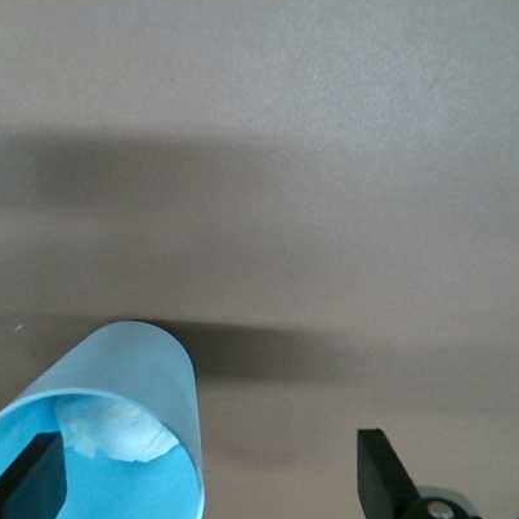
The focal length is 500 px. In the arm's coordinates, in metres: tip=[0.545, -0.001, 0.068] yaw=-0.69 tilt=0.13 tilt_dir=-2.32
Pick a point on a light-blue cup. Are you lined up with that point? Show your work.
Light-blue cup: at (126, 511)
Going straight down, the gripper lands at: (221, 348)
Gap right in the picture ≈ -0.036 m
Gap up in the picture ≈ -0.046 m
Picture right, in the arm's axes = (cos(yaw), sin(yaw)) = (cos(-0.69), sin(-0.69)) = (0.771, -0.637)
Picture up, in the arm's axes = (-sin(yaw), cos(yaw)) = (0.637, 0.771)
Move = gap right × picture right + gap up × picture up = -0.036 × (0.771, -0.637) + (-0.046) × (0.637, 0.771) = (-0.057, -0.013) m
Target = tip + move = (0.545, -0.001) + (-0.057, -0.013) = (0.488, -0.014) m
Distance to move = √((-0.057)² + (-0.013)²) = 0.058 m
Lined up (within 0.02 m)? 0.058 ≥ 0.02, so no
